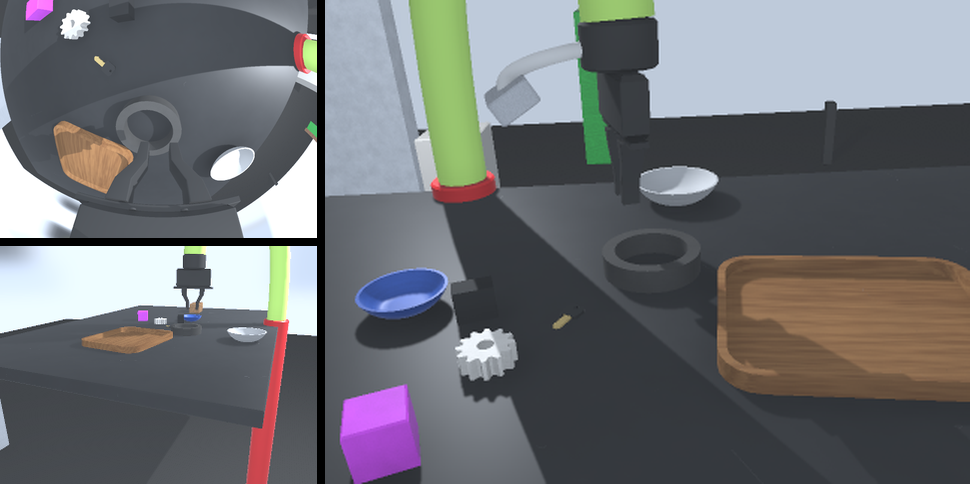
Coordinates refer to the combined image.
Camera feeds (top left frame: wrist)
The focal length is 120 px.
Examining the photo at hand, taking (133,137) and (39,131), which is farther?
(39,131)

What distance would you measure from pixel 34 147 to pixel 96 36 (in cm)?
43.5

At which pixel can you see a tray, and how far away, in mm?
(89, 156), 255 mm

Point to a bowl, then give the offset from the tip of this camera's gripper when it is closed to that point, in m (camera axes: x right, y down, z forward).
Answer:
[232, 163], offset (0.181, 0.077, 0.122)

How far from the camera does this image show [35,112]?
0.20 metres

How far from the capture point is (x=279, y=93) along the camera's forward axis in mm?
163

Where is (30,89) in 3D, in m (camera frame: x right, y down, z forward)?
(-0.301, -0.069, 0.172)

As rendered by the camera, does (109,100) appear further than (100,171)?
No

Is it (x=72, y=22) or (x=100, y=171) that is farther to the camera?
(x=100, y=171)

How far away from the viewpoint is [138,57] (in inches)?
6.07

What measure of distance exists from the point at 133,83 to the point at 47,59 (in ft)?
0.60

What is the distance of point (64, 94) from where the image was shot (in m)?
0.18

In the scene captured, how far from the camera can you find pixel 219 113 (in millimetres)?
192

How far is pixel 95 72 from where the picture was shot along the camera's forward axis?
164mm

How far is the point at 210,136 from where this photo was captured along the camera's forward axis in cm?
21.7

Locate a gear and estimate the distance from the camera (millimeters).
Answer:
(77, 26), 111 millimeters

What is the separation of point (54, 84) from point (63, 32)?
104mm

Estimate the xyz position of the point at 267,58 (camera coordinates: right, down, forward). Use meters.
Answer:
(0.186, -0.103, 0.136)

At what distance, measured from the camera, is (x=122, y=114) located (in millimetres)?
172

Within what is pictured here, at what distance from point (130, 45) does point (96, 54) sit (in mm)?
54
